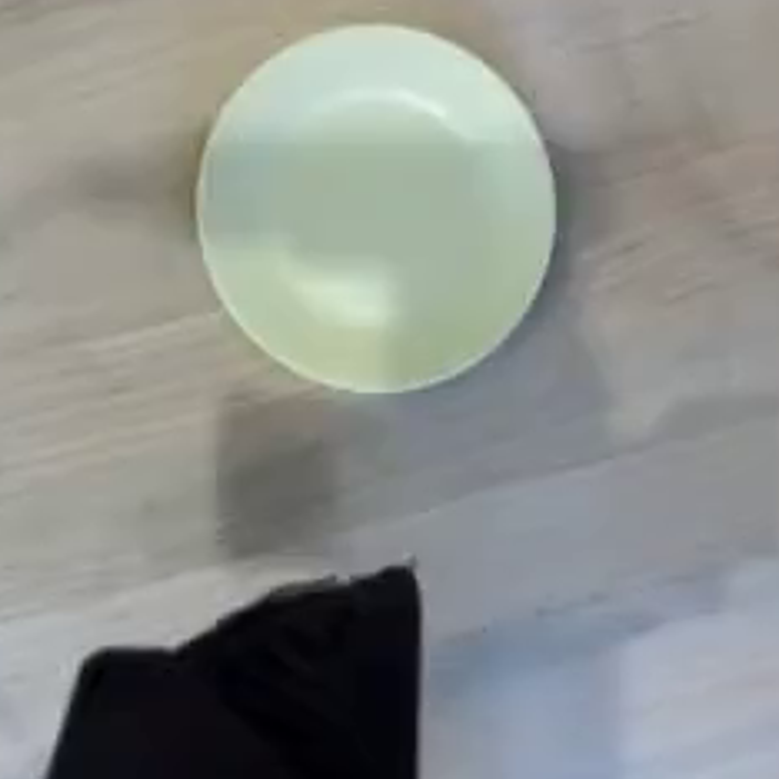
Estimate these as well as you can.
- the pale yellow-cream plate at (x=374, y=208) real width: 11.6 centimetres
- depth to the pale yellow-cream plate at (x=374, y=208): 39.2 centimetres
